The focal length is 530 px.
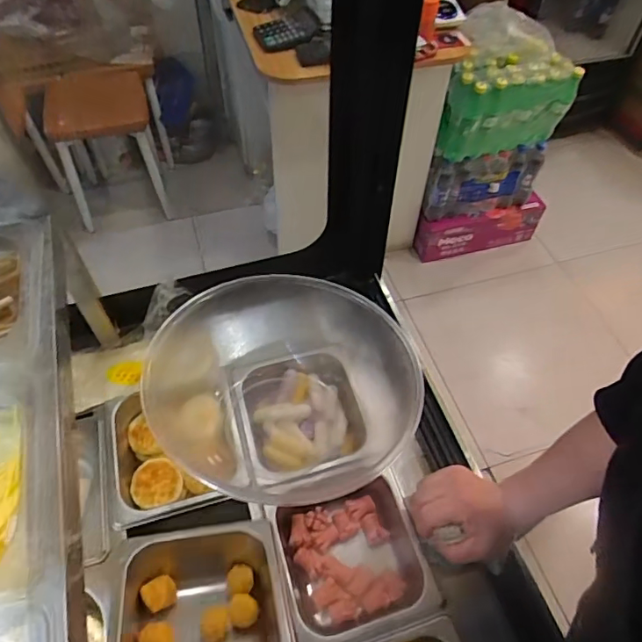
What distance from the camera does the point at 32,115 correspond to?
181.3cm

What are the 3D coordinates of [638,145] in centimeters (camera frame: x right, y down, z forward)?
(130.9, -72.3, 218.4)

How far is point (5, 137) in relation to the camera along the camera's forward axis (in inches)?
18.37

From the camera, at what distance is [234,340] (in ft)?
2.355

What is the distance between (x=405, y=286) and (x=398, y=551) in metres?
1.188

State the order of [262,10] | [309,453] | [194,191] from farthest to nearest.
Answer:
[194,191]
[262,10]
[309,453]

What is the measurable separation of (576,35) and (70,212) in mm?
2029

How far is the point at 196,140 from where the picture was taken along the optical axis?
6.771 feet

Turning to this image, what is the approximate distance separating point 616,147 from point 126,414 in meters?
2.239

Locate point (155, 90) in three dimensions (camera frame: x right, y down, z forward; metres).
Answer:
(-0.604, -0.842, 1.938)

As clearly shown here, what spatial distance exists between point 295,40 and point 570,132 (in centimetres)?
147.4

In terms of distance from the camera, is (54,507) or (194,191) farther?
(194,191)

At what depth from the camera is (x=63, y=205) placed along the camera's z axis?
178.6cm

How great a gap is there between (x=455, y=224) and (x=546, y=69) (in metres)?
0.501

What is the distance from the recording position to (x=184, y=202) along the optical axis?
2023mm

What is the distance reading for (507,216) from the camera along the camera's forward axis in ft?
5.861

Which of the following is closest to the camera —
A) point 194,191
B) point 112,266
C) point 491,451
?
point 491,451

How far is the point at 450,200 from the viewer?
1.662 meters

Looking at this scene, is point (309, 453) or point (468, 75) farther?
point (468, 75)

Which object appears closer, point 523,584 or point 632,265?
point 523,584

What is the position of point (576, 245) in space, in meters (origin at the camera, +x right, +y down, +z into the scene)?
(0.920, -0.272, 1.908)

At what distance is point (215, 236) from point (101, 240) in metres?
0.389

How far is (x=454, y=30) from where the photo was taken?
1276 millimetres
